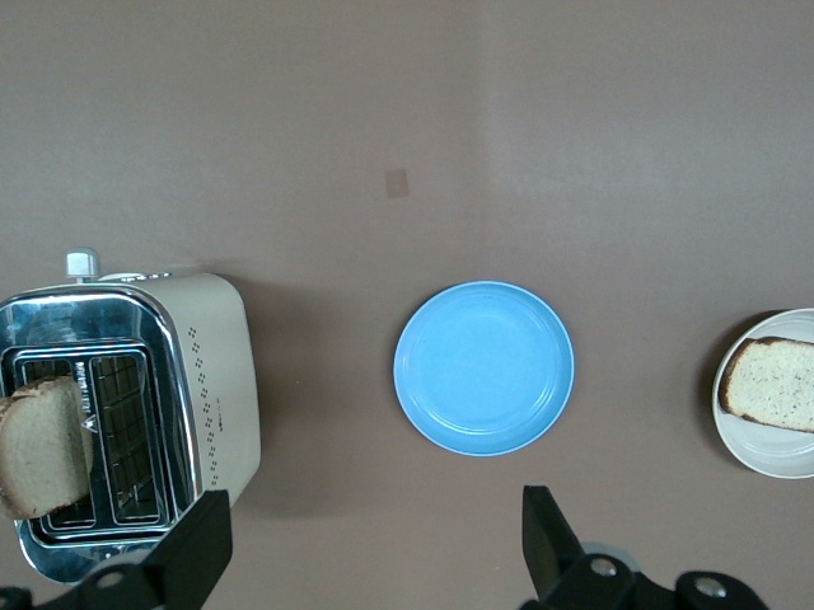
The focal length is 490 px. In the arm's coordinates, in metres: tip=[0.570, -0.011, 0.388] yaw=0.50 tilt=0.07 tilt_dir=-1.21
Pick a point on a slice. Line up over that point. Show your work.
Slice: pixel (45, 445)
Spot straight below the gripper: (405, 312)
Offset right in the picture ≈ -0.273 m
Offset up in the picture ≈ -0.067 m
Picture right, in the arm's axes = (cos(yaw), sin(yaw)) = (cos(0.50), sin(0.50)) = (0.878, 0.479)
Picture up, in the arm's axes = (-sin(yaw), cos(yaw)) = (-0.479, 0.878)
Move = offset right * picture right + offset up * picture up = -0.273 * (0.878, 0.479) + (-0.067) * (-0.479, 0.878) = (-0.208, -0.190) m
Goal = tip + move = (0.570, -0.011) + (-0.208, -0.190) = (0.362, -0.201) m
Distance to move = sqrt((-0.208)^2 + (-0.190)^2) = 0.282 m
Lined up before moving (within 0.02 m)? 0.282 >= 0.02, so no
